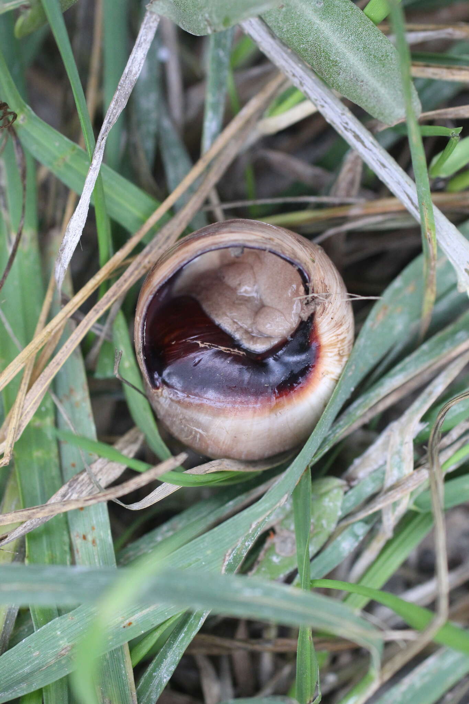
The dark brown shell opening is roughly 0.025m across.
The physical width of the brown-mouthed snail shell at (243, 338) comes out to 0.031m.
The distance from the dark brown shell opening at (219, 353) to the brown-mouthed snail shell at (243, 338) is 0.006m.
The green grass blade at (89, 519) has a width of 0.006m.
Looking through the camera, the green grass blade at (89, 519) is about 0.102m away.
